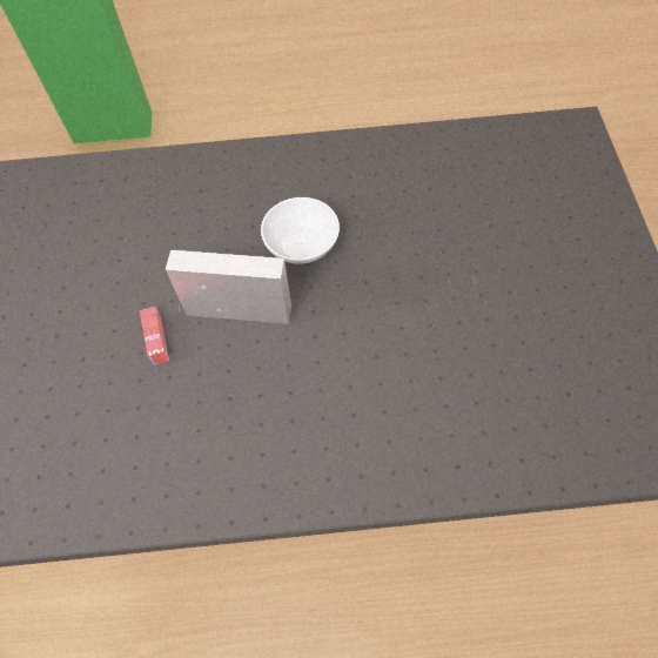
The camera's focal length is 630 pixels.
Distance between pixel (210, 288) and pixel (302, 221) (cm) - 18.9cm
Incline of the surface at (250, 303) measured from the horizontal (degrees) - 90 degrees
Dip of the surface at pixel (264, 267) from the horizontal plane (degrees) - 0 degrees
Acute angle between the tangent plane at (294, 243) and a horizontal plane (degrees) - 0 degrees
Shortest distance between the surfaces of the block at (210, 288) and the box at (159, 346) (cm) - 3.3cm
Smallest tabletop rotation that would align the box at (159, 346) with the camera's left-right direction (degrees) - 73 degrees
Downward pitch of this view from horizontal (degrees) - 62 degrees
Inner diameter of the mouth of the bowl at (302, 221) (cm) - 9.9cm
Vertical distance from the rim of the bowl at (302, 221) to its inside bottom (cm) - 3.4cm
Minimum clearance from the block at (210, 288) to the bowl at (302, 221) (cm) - 4.4cm
